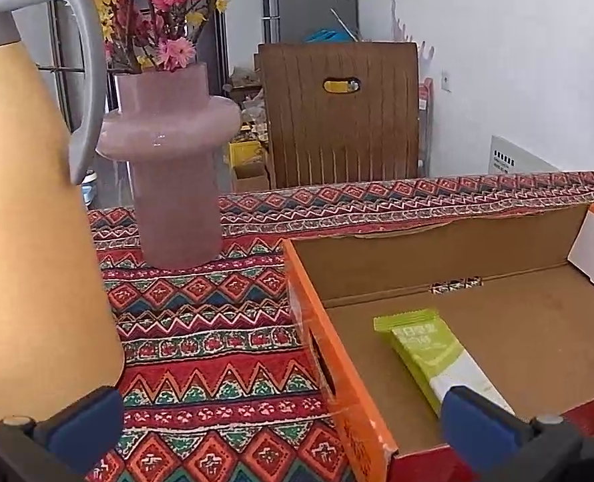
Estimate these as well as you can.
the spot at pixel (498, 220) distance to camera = 43 cm
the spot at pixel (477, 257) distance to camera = 44 cm
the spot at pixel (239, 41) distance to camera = 432 cm
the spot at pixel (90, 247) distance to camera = 31 cm
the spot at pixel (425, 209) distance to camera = 63 cm
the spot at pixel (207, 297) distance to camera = 45 cm
